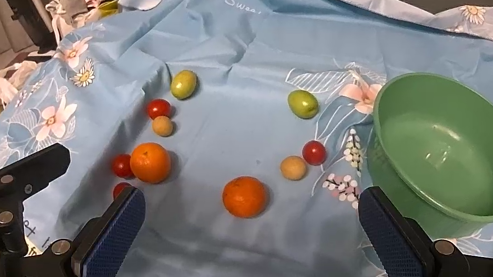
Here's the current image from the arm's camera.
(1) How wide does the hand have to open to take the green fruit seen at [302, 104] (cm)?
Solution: The breadth of the green fruit seen at [302, 104] is about 4.4 cm.
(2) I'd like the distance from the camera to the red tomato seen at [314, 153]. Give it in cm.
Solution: The distance between the lens and the red tomato seen at [314, 153] is 30.0 cm.
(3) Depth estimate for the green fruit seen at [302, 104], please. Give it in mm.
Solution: The green fruit seen at [302, 104] appears at a camera distance of 355 mm.
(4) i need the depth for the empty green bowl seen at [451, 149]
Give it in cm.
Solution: The z-distance from the camera to the empty green bowl seen at [451, 149] is 30.3 cm.
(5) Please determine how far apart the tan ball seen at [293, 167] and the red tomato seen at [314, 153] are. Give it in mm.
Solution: distance from the tan ball seen at [293, 167] to the red tomato seen at [314, 153] is roughly 30 mm
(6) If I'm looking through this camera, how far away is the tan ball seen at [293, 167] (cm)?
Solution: Along the camera's viewing axis, the tan ball seen at [293, 167] is 29.0 cm out.
